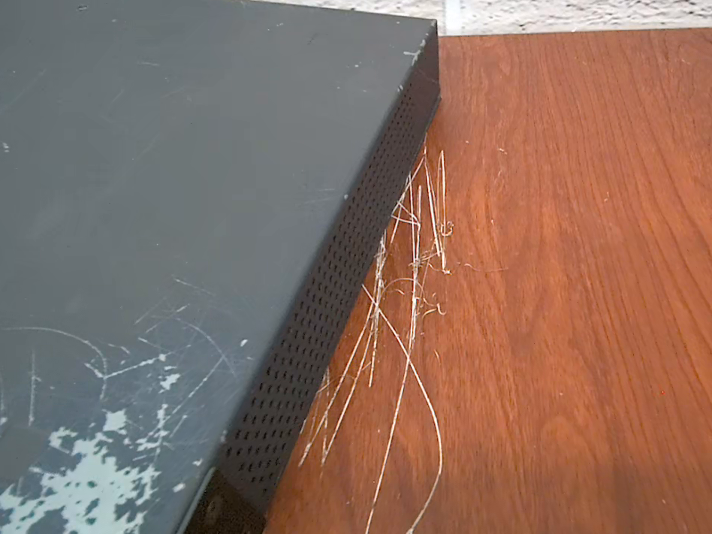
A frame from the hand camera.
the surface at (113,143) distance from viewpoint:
25.3 cm
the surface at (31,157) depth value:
25.3 cm
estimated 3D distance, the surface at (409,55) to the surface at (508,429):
18.3 cm
